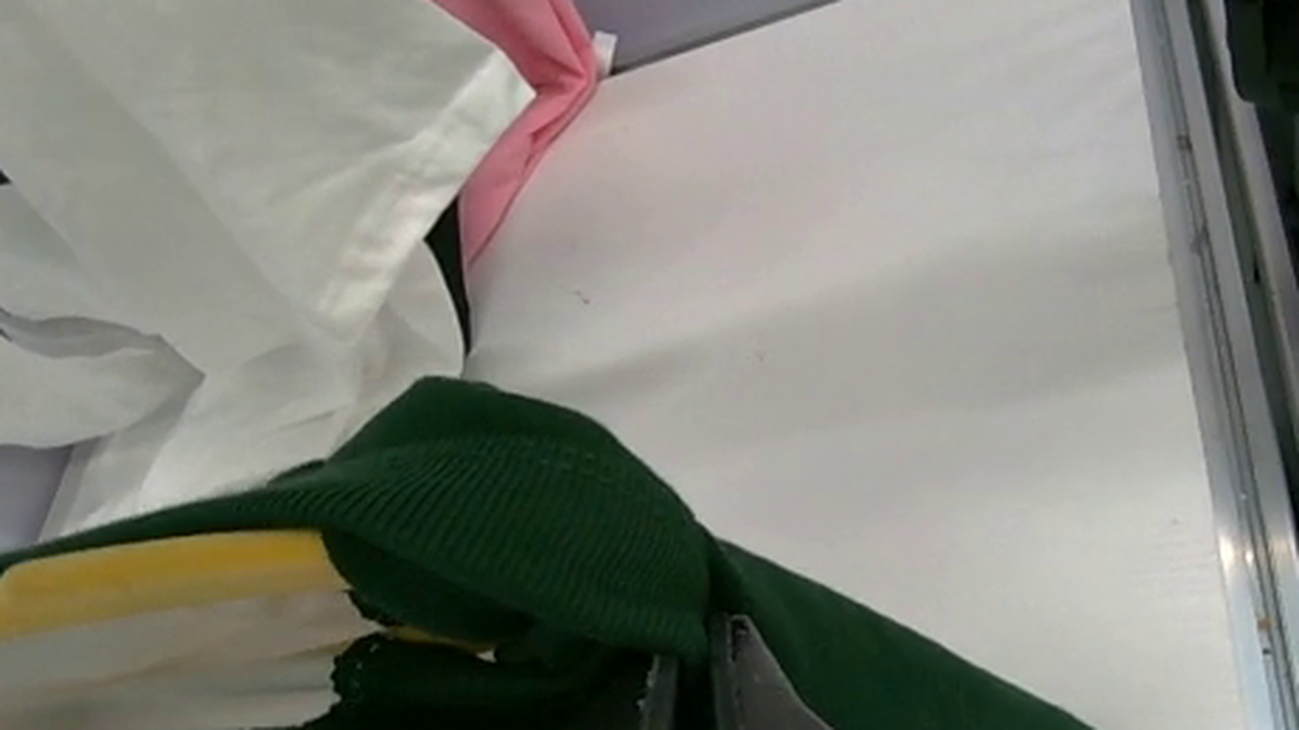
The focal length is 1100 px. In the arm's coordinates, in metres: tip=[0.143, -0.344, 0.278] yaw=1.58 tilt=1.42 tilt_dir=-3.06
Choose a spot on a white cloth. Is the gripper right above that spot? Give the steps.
White cloth: pixel (231, 119)
Going straight down, the gripper lands at: (705, 643)
Error right in the image ≈ -0.191 m
Error up in the image ≈ 0.233 m
Image right, in the arm's axes = (cos(yaw), sin(yaw)) = (cos(1.58), sin(1.58)) = (-0.009, 1.000)
Image up, in the arm's axes = (-sin(yaw), cos(yaw)) = (-1.000, -0.009)
Move = error right * image right + error up * image up = -0.191 * (-0.009, 1.000) + 0.233 * (-1.000, -0.009) = (-0.231, -0.193) m
Goal = tip + move = (0.143, -0.344) + (-0.231, -0.193) = (-0.088, -0.537) m
Distance to move = sqrt((-0.231)^2 + (-0.193)^2) = 0.301 m
Lined up (within 0.02 m)? 0.301 >= 0.02, so no
